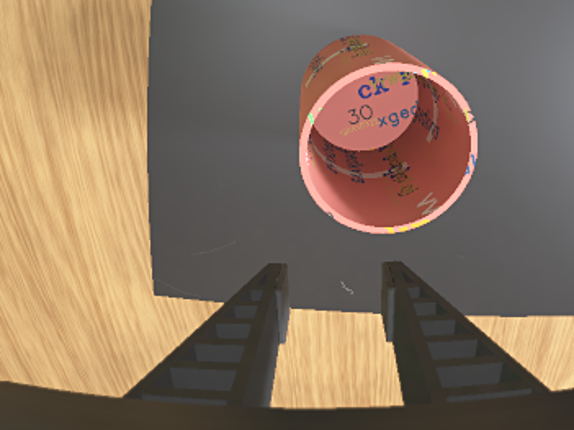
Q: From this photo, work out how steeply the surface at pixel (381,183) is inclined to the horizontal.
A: 89 degrees
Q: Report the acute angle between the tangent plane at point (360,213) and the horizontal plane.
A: 89 degrees
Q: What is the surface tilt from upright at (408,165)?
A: 1 degree
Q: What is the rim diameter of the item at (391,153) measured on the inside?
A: 2.3 in
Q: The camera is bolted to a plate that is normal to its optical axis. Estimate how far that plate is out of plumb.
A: 62 degrees
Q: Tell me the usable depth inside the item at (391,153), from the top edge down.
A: 3.1 in
